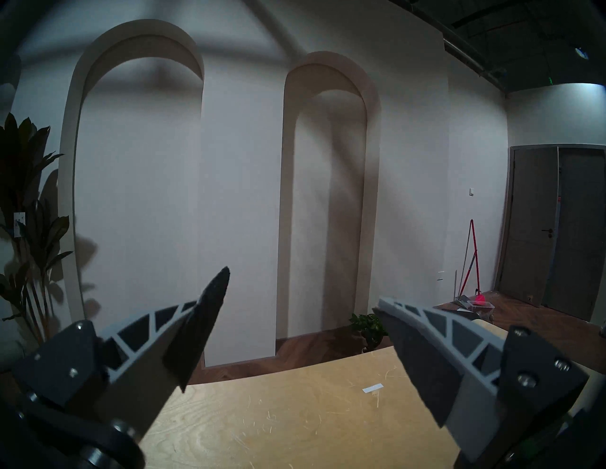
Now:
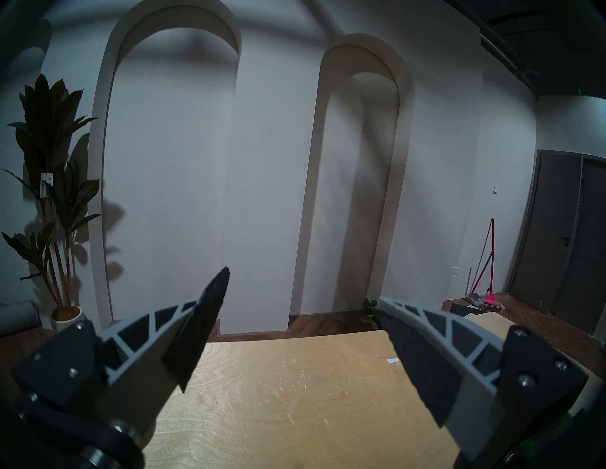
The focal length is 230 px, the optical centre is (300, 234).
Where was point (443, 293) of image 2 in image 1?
[432, 298]
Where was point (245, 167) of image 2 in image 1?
[216, 192]
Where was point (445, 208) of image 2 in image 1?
[422, 215]
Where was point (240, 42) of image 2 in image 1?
[203, 69]
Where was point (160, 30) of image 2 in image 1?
[124, 61]
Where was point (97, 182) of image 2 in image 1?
[66, 218]
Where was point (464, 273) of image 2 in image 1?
[450, 277]
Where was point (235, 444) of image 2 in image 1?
out of view
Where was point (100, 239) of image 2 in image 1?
[75, 276]
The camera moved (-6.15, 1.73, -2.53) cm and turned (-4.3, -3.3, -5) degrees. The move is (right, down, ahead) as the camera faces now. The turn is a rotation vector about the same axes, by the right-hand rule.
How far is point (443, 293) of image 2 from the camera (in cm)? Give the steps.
Same point in image 1: (432, 298)
Lens distortion: too large to triangulate
Estimated depth ≈ 220.3 cm
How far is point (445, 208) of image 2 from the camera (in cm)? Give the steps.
Same point in image 1: (422, 215)
Lens distortion: too large to triangulate
Estimated depth ≈ 195.4 cm
